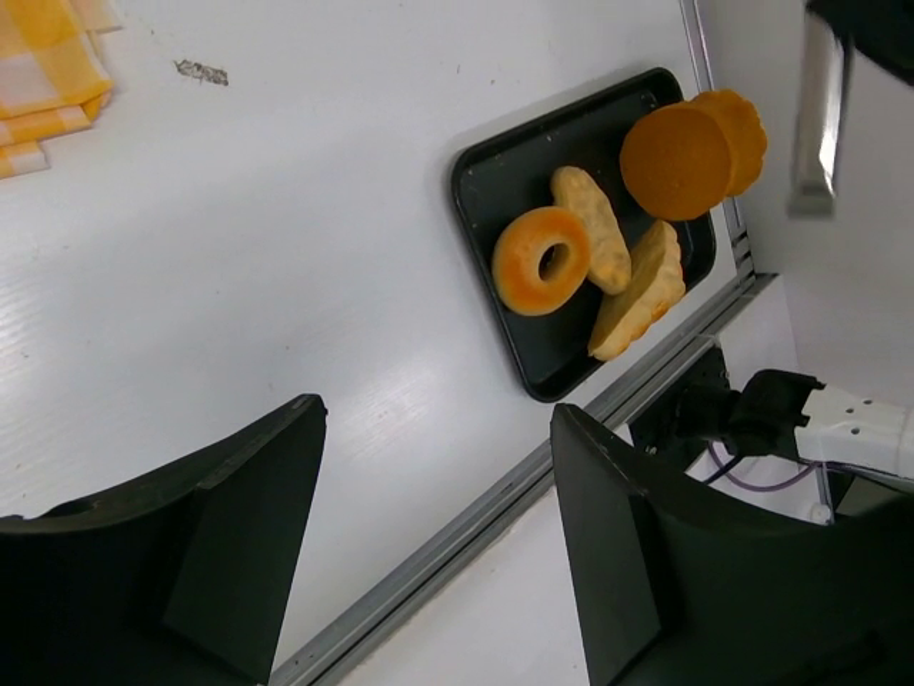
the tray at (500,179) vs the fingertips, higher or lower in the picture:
Higher.
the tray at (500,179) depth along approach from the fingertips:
350 millimeters.
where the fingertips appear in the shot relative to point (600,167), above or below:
Below.
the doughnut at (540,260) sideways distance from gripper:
Right by 78 millimeters.
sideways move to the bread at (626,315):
Right by 164 millimeters.
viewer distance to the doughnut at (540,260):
502 millimeters.
